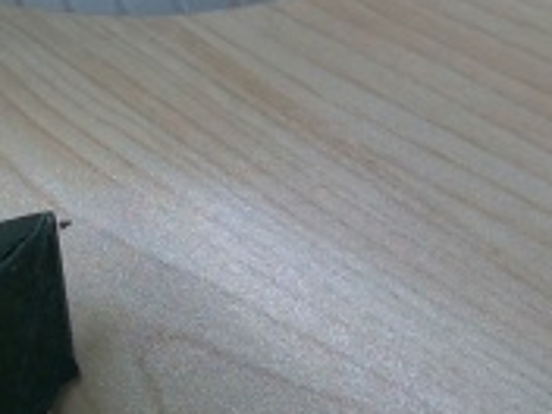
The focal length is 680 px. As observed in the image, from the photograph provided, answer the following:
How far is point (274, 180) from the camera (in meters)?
0.110

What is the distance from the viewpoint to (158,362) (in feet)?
0.324

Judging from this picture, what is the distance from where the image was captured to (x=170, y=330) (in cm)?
10.1

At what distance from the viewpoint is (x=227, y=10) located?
125mm

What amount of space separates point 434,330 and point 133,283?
0.045 meters

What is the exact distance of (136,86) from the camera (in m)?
0.120

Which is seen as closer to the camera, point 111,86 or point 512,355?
point 512,355

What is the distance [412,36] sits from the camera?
0.392 ft

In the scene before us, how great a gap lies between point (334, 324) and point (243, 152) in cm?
3.2

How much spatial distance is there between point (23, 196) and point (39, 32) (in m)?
0.033

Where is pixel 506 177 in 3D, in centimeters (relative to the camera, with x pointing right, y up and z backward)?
(3.7, 0.5, -10.6)

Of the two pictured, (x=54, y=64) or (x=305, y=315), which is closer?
(x=305, y=315)

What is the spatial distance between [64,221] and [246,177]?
2.9 cm

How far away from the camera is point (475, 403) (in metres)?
0.092

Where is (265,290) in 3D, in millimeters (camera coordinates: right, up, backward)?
(-1, -12, -102)

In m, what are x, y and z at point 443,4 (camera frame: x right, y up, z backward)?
(0.031, 0.037, -0.122)

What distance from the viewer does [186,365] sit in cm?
9.8

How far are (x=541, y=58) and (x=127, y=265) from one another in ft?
0.254

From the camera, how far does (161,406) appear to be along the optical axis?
96 millimetres

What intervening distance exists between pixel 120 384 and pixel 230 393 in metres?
0.015

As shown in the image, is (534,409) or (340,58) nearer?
(534,409)
